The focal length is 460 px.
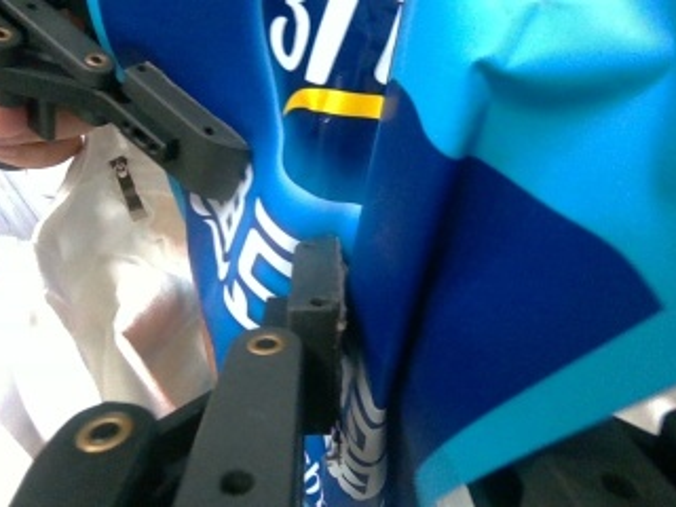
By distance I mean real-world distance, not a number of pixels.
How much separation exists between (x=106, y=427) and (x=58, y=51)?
0.377 feet

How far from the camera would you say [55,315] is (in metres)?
0.143

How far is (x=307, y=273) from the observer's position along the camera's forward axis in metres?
0.086

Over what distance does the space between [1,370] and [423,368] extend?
0.282m

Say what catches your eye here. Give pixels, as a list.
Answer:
- printed bag [503, 212]

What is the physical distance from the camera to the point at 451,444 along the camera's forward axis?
0.206 ft

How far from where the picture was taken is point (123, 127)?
13.0cm

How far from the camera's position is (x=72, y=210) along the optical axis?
8.42 inches

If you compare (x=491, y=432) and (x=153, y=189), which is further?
(x=153, y=189)

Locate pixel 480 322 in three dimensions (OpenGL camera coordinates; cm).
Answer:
(1.6, -0.8, -5.4)

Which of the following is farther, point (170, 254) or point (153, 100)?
point (170, 254)

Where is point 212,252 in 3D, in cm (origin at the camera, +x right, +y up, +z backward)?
(-4.2, 0.0, -15.0)

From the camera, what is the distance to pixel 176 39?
127 mm

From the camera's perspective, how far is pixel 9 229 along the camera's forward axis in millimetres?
332

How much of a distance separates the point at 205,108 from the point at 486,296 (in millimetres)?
106

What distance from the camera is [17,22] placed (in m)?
0.128

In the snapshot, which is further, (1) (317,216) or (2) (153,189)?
(2) (153,189)

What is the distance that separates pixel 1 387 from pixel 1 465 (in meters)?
0.061
